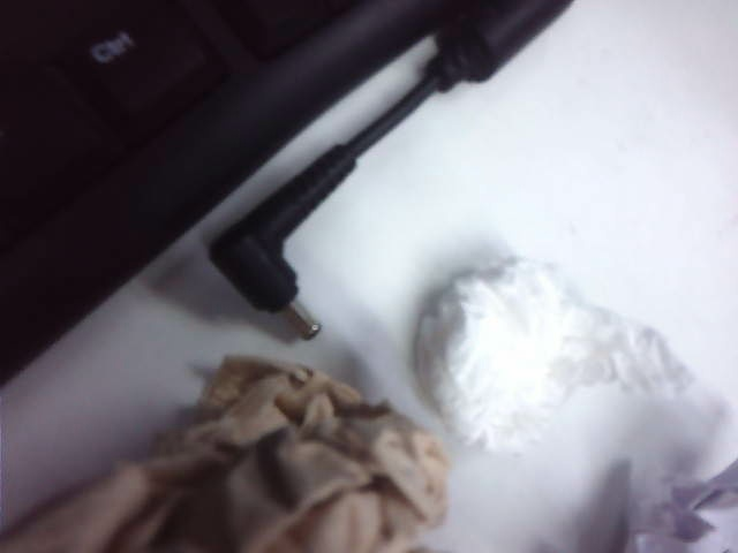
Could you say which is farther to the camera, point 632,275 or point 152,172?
point 632,275

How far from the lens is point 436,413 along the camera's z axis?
4.43 inches

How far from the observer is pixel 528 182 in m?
0.128

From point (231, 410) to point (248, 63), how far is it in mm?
60

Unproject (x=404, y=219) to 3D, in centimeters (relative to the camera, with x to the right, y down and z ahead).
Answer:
(0.6, -1.3, 11.7)

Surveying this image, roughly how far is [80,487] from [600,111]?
5.67 inches

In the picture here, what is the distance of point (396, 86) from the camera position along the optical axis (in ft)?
0.399

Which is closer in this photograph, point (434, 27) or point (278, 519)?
point (278, 519)

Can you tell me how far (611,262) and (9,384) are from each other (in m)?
0.131

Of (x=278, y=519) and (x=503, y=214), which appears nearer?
(x=278, y=519)

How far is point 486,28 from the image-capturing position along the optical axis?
117mm

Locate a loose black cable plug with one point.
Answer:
[260,278]

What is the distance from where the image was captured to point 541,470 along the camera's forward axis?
0.386 feet

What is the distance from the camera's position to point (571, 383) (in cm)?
11.4

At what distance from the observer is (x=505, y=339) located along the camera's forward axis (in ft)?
0.354

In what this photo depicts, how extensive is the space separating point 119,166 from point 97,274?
0.019 meters

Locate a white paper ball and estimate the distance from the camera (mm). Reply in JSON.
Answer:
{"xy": [519, 347], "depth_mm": 109}

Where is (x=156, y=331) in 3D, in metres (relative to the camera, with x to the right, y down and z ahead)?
(-0.043, 0.010, 0.101)

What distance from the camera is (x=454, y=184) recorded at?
122 millimetres
